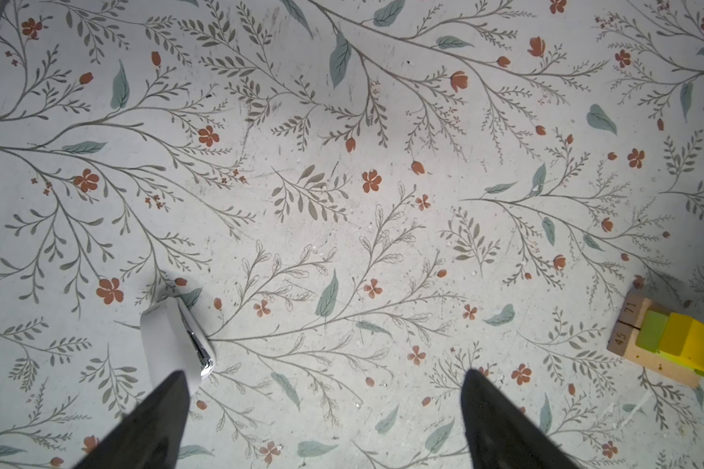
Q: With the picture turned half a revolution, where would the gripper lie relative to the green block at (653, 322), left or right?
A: right
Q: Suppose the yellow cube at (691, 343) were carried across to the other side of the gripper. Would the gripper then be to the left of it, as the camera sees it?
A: no
